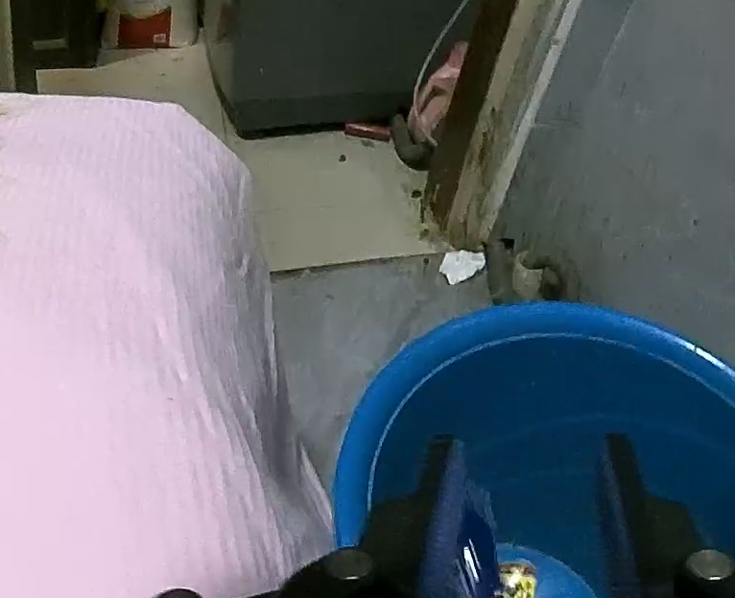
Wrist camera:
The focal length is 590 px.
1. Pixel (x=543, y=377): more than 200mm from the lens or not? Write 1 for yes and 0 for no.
1
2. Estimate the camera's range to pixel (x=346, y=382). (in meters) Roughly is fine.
around 0.79m
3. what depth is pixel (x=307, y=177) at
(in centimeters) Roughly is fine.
around 108cm
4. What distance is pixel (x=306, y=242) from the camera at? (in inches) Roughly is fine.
around 38in
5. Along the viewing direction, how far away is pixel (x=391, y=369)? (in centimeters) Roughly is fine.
around 29cm
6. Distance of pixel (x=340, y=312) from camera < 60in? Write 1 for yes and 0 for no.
1
